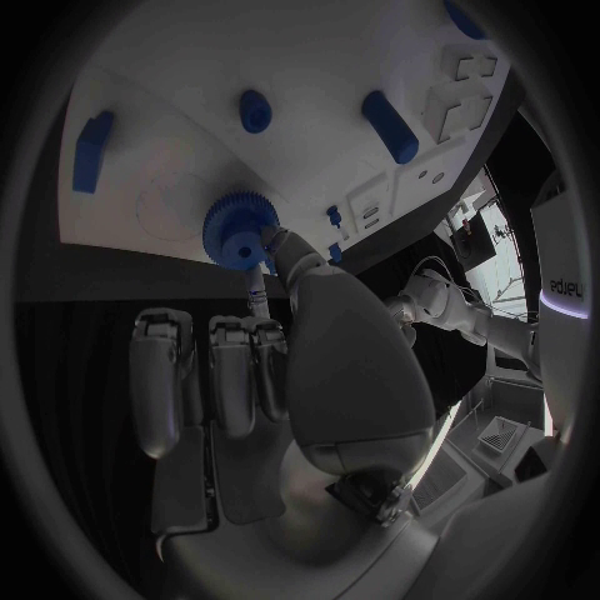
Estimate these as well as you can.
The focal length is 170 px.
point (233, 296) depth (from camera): 32 centimeters
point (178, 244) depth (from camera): 13 centimeters
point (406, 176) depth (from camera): 16 centimeters
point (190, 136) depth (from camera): 6 centimeters
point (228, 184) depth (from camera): 10 centimeters
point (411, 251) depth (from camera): 114 centimeters
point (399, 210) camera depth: 24 centimeters
